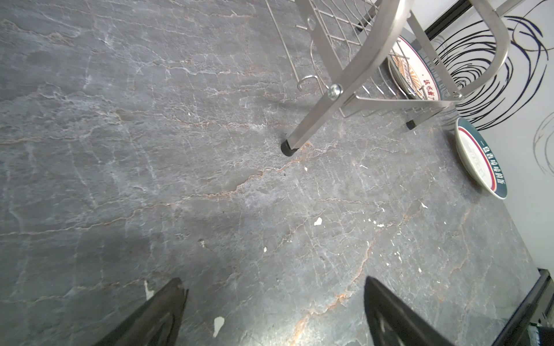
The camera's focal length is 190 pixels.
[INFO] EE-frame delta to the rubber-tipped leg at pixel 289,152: Right 1.7cm / up 1.6cm / forward 13.2cm.
